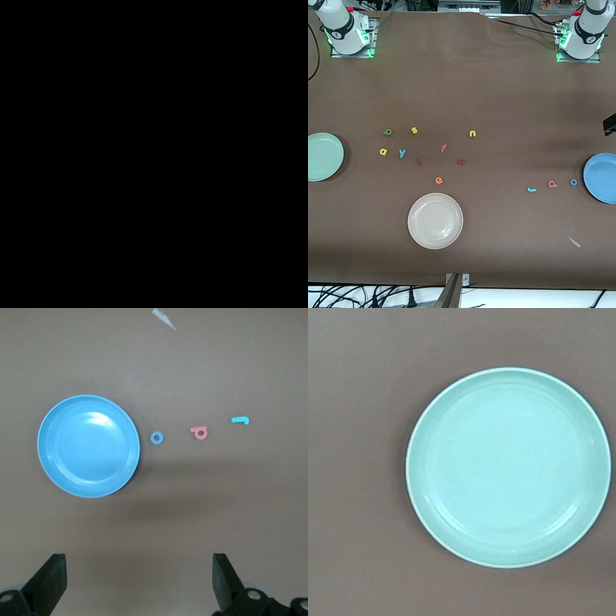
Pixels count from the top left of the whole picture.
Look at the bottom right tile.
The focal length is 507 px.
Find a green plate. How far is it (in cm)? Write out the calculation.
Pixel: (508, 467)
Opposite edges: (406, 468), (611, 468)
Size in pixels = 611 - 406 = 205 px
Real size ≈ 19.9 cm
Distance = focal length × real size / size in pixels = 507 × 19.9 / 205 = 49.2 cm
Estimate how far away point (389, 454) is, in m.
0.510
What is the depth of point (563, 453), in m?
0.506
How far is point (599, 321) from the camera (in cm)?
47.5
